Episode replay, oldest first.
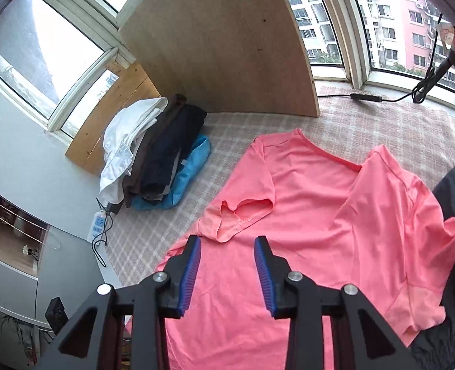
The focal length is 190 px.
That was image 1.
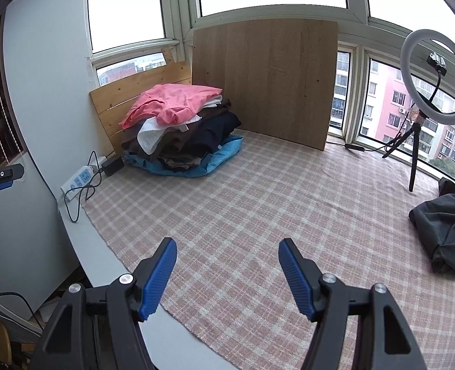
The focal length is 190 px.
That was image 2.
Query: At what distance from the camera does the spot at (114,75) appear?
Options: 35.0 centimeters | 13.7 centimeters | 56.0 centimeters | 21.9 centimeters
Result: 56.0 centimeters
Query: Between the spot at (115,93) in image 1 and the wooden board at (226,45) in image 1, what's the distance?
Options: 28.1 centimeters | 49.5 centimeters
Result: 49.5 centimeters
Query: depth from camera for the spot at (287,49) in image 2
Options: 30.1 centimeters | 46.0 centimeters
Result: 46.0 centimeters
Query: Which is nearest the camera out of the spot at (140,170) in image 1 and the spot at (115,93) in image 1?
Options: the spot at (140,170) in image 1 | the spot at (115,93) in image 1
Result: the spot at (140,170) in image 1
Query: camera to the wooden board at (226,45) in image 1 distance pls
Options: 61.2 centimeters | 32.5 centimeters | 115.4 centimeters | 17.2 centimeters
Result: 32.5 centimeters
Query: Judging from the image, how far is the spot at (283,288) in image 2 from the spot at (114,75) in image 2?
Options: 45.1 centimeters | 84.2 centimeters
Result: 84.2 centimeters
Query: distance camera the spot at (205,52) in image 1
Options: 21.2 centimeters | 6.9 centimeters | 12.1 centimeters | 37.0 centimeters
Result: 37.0 centimeters
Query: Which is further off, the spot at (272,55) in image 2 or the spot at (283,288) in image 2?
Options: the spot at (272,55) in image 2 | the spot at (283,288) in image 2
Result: the spot at (272,55) in image 2
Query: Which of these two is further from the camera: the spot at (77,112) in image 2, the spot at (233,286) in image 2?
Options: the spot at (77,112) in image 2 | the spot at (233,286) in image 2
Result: the spot at (77,112) in image 2
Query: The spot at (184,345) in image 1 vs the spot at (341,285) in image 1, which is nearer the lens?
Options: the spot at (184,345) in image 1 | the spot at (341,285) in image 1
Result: the spot at (341,285) in image 1
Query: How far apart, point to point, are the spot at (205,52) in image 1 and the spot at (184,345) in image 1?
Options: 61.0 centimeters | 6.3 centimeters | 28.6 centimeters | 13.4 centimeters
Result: 61.0 centimeters
